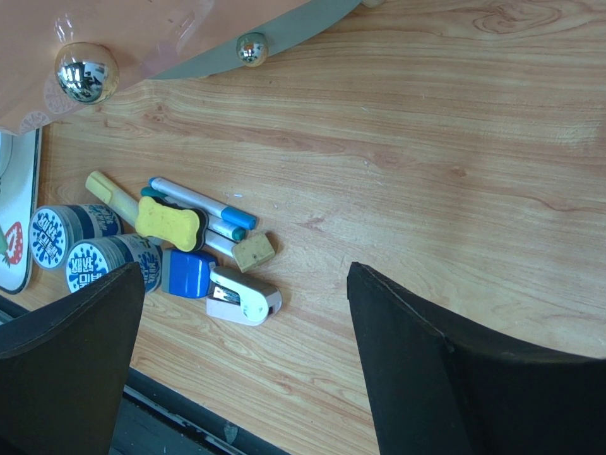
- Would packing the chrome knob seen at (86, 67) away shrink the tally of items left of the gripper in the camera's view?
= yes
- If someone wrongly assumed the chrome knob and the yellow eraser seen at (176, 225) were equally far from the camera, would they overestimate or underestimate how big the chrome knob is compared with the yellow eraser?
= overestimate
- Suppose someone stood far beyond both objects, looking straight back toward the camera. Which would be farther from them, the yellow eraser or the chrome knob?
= the chrome knob
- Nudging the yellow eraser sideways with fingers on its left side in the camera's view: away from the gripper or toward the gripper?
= toward the gripper
